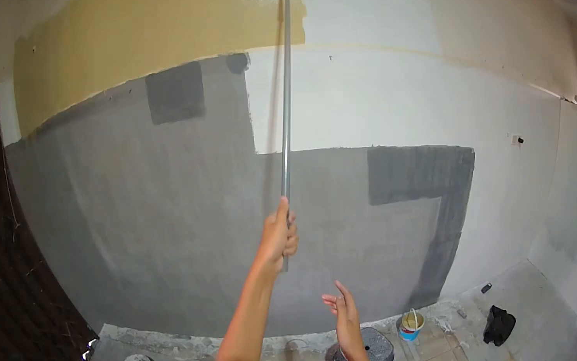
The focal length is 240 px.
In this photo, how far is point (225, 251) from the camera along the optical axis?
4.395ft

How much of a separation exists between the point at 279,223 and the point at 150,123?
0.95 metres

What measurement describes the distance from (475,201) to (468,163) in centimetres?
32.1

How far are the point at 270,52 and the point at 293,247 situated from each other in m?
0.85

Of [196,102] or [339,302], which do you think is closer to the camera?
[339,302]

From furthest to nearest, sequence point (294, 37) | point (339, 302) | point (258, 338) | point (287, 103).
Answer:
point (294, 37), point (287, 103), point (339, 302), point (258, 338)

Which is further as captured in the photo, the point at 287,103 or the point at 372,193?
the point at 372,193

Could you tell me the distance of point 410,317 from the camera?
4.830 feet

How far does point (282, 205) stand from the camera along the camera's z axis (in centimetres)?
47.3

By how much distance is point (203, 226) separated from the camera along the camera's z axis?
1.26m

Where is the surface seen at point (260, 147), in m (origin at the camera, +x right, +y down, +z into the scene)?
(-0.128, -0.153, 1.109)

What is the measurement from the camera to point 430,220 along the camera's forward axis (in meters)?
1.31

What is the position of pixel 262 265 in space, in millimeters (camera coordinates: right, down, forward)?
(-44, 147, 395)

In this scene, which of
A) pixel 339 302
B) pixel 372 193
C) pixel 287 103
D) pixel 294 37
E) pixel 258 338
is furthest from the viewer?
pixel 372 193

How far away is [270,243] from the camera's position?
41.5 cm

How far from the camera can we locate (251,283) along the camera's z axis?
15.05 inches

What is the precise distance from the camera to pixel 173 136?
1064 millimetres

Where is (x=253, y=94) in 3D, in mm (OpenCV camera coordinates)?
(-151, -385, 1013)

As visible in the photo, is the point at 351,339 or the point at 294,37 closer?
the point at 351,339

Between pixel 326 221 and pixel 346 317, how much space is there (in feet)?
2.91

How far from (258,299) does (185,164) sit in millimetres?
919

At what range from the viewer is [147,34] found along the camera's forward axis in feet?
4.45

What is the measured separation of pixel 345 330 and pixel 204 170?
97.4cm
